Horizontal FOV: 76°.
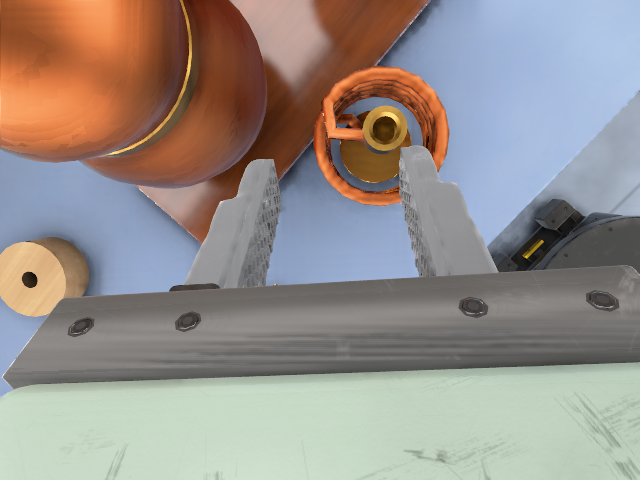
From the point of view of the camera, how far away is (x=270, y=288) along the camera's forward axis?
0.08 m

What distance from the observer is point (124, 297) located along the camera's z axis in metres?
0.08

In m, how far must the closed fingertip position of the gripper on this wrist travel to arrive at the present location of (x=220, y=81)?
0.12

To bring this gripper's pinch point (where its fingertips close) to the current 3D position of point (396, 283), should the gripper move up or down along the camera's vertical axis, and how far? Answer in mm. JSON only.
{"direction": "down", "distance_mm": 33}

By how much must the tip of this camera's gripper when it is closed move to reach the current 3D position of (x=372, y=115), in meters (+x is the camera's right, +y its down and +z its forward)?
(0.022, -0.043, 0.063)

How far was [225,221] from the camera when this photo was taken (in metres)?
0.12

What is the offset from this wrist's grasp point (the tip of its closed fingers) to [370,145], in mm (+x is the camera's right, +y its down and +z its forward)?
(21, -27, 65)

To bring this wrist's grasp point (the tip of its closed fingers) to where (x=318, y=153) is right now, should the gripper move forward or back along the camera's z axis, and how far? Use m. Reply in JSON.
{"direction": "forward", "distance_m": 0.123}

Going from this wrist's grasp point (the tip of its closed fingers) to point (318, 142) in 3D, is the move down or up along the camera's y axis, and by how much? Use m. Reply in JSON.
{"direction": "up", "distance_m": 0.042}

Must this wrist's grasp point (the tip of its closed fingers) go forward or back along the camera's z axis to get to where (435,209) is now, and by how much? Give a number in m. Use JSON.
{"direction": "back", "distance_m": 0.045}

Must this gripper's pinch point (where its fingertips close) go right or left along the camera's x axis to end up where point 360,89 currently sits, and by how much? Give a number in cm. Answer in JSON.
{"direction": "right", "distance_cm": 2.2}

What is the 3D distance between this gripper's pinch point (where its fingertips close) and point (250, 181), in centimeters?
3.7

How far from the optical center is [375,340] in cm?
6.7

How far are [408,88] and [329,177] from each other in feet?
0.26

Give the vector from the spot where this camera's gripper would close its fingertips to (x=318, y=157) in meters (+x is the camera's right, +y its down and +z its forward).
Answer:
(-0.008, -0.032, 0.124)

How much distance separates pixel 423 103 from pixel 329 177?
81 millimetres

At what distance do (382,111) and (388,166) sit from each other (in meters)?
0.12

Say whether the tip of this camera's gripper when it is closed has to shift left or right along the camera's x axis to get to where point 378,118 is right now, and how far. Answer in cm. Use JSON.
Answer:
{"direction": "right", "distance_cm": 2.5}

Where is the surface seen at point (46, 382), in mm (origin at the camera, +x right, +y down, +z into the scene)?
(-46, 24, 70)

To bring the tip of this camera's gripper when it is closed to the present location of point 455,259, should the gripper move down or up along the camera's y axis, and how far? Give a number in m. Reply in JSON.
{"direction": "down", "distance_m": 0.030}
